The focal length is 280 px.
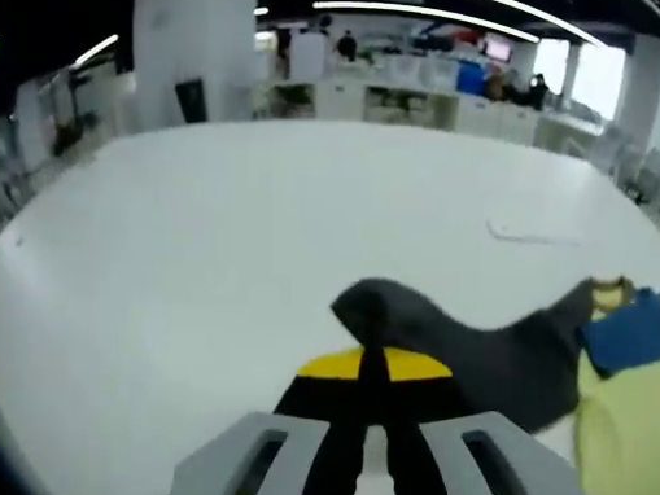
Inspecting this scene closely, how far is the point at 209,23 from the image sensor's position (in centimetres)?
164.9

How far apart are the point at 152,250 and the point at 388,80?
2.143 metres

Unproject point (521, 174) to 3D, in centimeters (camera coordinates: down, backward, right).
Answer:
(-20.0, -60.6, 52.5)

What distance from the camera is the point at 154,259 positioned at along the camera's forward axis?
1.254 ft

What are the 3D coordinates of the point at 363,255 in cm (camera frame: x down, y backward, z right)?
(1.2, -38.2, 4.7)

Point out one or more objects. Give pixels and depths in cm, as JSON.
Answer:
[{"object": "table", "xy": [204, 253], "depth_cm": 39.4}, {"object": "grey sleeve", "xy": [489, 344], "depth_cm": 25.1}, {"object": "thin pale strip", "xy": [530, 235], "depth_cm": 40.4}]

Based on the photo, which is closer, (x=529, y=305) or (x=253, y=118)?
(x=529, y=305)

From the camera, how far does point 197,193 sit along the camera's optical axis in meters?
0.537

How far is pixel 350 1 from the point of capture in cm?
403.5

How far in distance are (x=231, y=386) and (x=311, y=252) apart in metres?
0.215

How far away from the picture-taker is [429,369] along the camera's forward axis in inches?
3.49

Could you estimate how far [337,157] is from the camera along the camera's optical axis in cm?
64.9

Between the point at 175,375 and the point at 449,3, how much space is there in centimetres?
637.5

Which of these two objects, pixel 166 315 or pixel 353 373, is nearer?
pixel 353 373

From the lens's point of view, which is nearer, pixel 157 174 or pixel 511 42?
pixel 157 174

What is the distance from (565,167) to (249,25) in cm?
312.9

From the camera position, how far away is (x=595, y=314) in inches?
9.89

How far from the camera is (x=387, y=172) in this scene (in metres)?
0.583
